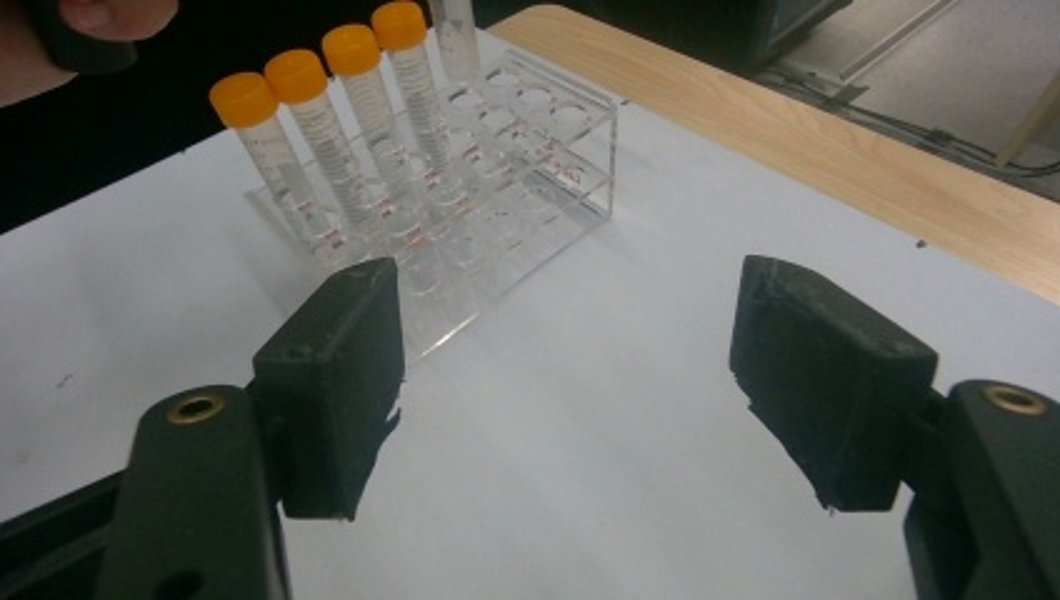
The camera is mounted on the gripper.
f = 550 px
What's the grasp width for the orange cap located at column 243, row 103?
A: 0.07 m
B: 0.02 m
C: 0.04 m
B
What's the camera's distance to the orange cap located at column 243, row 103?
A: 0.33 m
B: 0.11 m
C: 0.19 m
C
